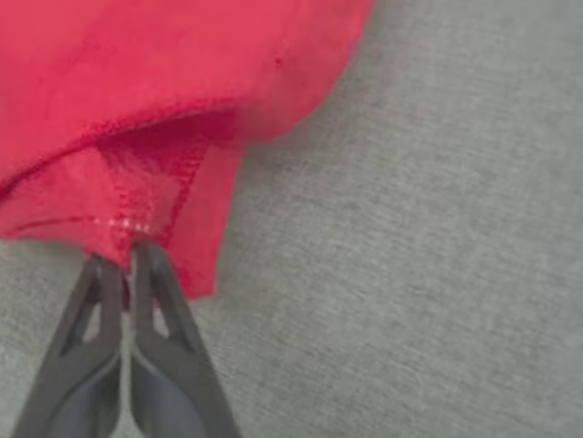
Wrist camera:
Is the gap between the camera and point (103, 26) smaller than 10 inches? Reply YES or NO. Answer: YES
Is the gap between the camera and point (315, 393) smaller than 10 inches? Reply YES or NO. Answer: YES
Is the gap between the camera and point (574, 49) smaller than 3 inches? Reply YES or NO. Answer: NO
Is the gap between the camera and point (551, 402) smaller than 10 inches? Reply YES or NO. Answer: YES
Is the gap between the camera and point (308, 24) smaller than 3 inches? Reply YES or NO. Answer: NO
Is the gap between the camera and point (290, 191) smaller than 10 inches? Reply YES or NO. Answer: YES
